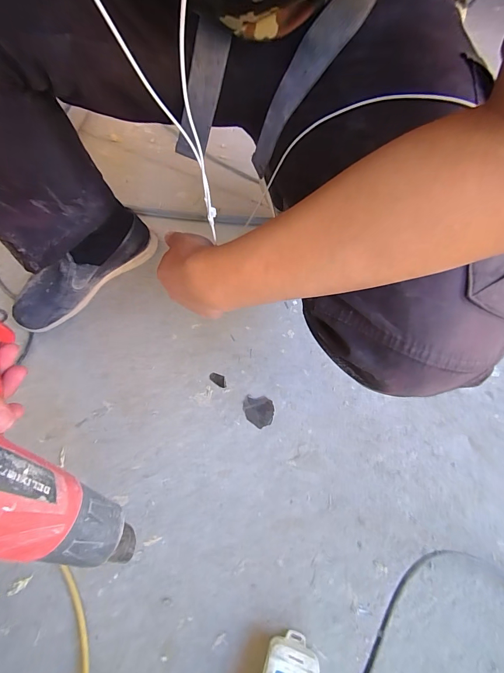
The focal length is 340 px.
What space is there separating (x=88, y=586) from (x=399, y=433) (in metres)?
0.45

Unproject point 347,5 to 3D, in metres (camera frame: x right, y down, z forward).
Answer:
(0.082, -0.281, 0.287)

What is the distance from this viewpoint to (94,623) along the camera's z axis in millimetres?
398

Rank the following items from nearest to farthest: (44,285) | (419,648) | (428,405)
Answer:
1. (419,648)
2. (428,405)
3. (44,285)

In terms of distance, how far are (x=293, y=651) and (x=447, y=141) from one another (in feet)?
1.57

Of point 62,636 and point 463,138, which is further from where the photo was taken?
point 62,636

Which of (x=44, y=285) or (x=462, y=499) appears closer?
(x=462, y=499)

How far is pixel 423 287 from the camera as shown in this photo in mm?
230

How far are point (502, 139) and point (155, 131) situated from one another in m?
0.79

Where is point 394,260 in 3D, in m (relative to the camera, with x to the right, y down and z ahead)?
(0.083, -0.045, 0.198)

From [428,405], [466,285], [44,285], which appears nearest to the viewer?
[466,285]

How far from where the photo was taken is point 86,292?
560mm

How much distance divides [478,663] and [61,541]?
46.1cm

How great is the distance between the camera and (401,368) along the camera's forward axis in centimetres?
23.7

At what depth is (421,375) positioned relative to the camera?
23.7 cm

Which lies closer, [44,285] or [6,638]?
[6,638]

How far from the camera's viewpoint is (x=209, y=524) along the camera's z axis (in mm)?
440

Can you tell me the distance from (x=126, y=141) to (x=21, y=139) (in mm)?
543

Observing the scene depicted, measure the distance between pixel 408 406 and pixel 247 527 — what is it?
281 millimetres

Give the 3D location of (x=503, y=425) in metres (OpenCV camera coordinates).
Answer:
(0.357, 0.125, 0.478)

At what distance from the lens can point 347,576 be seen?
0.41 metres

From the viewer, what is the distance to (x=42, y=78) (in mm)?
254

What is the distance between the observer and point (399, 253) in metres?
0.19
